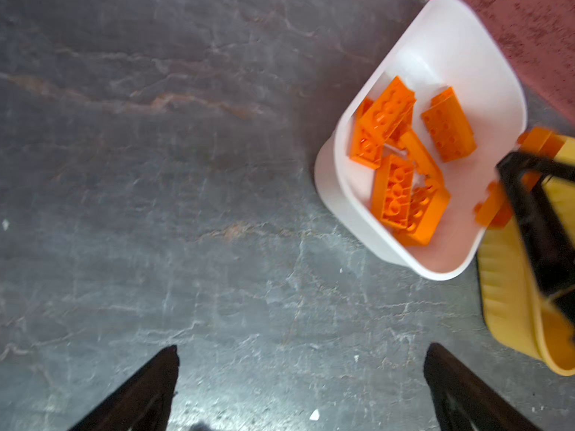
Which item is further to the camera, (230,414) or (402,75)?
(402,75)

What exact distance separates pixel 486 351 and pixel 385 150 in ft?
0.87

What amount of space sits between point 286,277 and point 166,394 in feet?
0.47

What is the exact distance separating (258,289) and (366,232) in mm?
103

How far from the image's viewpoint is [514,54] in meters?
0.37

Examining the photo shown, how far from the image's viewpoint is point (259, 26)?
24.1cm

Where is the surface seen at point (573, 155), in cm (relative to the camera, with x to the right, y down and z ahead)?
(36.6, -7.2, 29.9)

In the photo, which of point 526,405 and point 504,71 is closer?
point 504,71

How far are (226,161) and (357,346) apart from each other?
0.671ft

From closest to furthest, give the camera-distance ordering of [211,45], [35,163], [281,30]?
[35,163] < [211,45] < [281,30]

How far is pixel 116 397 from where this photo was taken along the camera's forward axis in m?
0.07

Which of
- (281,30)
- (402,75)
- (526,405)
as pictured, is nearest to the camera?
(281,30)

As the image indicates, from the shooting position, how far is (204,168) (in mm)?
213

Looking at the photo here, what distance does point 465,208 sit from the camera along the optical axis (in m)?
0.24

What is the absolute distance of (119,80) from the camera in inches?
7.88

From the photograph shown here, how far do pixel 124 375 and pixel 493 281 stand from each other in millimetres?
369

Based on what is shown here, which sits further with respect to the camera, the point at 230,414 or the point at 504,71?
the point at 504,71

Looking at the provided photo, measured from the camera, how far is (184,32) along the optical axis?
0.22m

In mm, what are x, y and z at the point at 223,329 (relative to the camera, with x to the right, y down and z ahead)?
(-51, 86, 206)

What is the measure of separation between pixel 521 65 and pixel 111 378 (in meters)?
0.64

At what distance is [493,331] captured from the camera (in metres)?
0.28

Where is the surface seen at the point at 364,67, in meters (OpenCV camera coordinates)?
(0.087, -0.155, 0.277)

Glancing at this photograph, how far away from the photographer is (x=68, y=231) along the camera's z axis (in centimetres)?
18.1
